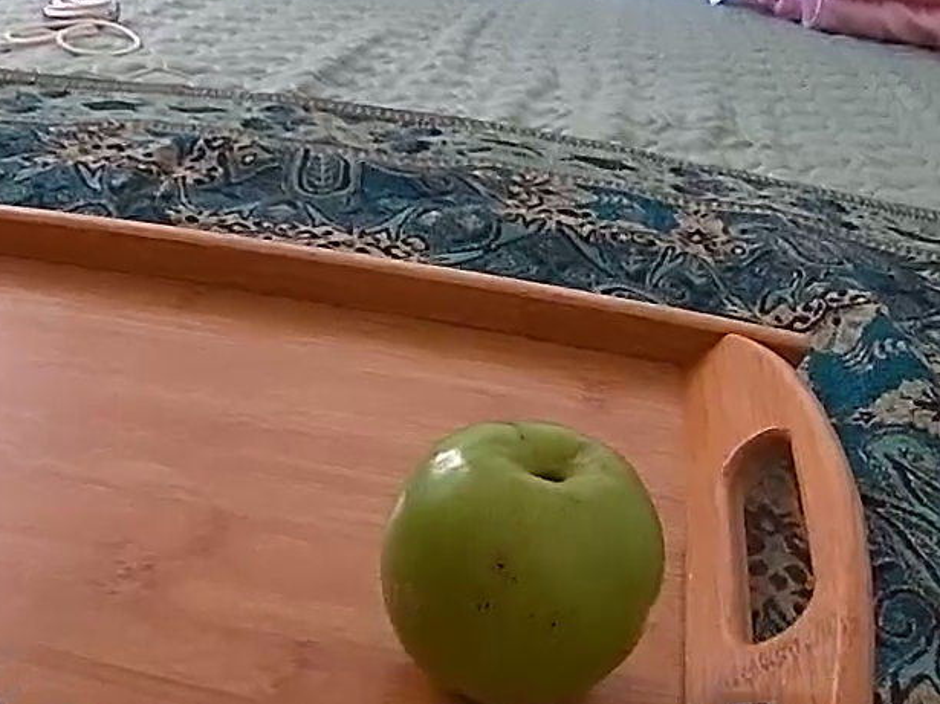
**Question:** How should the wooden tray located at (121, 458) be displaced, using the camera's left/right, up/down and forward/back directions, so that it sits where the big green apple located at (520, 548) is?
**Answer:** right by 9.5 centimetres, down by 1.4 centimetres and back by 9.9 centimetres

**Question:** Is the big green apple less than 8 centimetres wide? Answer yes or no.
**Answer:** yes

